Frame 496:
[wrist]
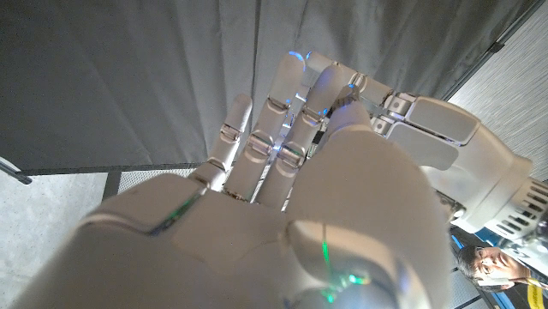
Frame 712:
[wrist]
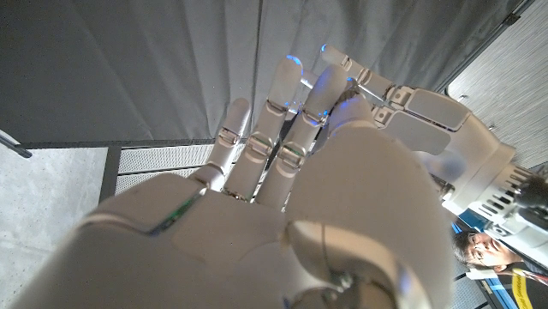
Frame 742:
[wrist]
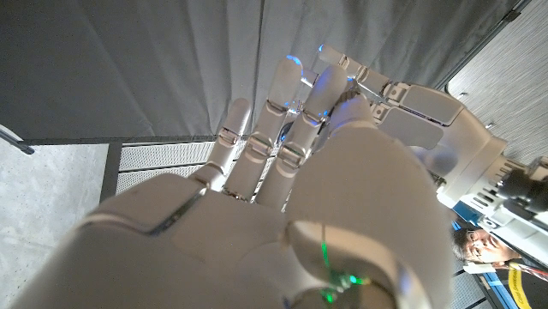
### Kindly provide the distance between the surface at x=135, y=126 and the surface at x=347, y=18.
745 mm

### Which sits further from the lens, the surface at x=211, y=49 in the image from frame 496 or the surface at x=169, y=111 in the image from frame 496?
The surface at x=169, y=111 in the image from frame 496

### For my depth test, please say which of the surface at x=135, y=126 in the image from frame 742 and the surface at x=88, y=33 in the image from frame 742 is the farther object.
The surface at x=135, y=126 in the image from frame 742

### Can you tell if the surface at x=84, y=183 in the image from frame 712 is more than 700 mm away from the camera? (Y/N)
Y

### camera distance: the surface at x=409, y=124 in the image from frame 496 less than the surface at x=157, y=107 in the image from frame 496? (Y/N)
Y

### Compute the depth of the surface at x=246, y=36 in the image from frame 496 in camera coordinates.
461 mm

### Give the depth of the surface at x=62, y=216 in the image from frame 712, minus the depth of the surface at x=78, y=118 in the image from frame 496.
375 mm

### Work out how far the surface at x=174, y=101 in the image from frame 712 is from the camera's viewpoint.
604 mm

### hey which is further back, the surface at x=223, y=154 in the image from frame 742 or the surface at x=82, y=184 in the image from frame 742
The surface at x=82, y=184 in the image from frame 742

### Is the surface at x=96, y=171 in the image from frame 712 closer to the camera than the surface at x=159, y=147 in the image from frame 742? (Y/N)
Y

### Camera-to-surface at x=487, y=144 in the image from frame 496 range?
136 mm

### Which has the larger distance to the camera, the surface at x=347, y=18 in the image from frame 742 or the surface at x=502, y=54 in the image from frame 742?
The surface at x=502, y=54 in the image from frame 742

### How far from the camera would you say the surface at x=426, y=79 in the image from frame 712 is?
739 mm

